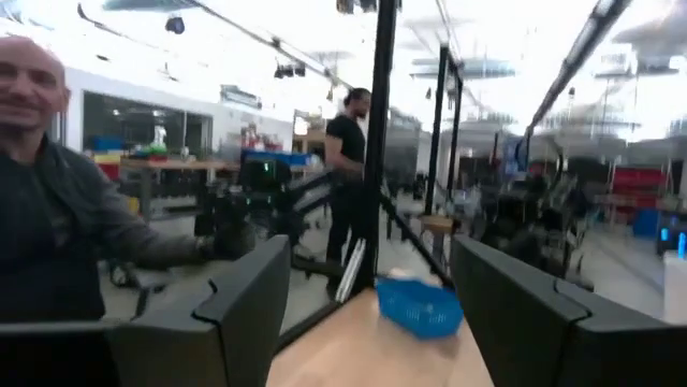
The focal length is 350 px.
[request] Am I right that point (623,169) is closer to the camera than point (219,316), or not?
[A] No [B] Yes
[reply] A
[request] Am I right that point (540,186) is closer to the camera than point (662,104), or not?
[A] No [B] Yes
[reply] B
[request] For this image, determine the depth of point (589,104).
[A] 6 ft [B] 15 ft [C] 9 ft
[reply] B
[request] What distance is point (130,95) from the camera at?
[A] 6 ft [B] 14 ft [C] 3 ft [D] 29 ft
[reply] B
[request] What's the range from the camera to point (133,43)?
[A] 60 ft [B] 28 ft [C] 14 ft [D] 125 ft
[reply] C
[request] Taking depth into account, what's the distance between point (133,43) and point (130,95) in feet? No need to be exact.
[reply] 2 ft
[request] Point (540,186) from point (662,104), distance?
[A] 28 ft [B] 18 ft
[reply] B
